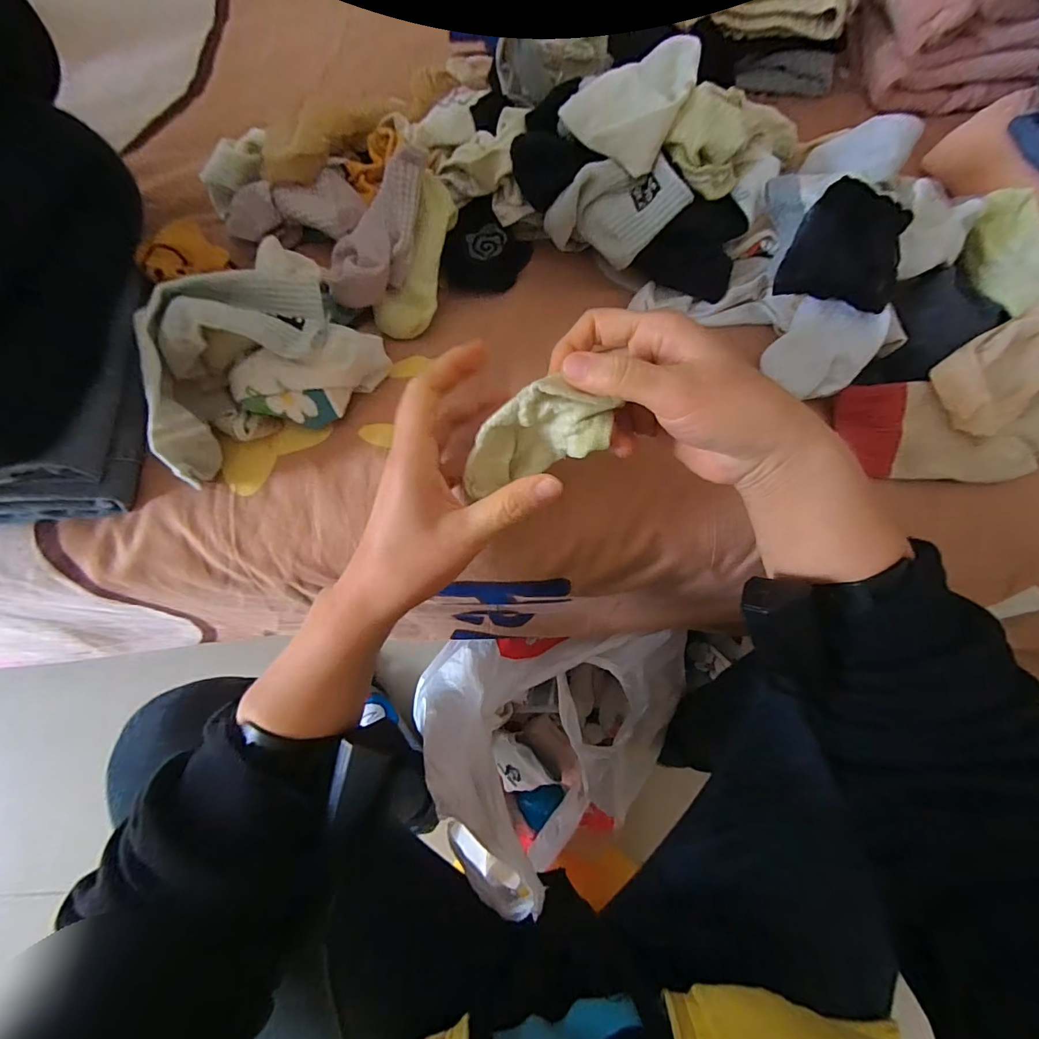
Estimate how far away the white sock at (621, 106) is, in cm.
31.8
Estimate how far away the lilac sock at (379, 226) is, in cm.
31.5
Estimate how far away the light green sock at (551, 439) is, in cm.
24.9
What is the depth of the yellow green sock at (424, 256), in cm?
33.1
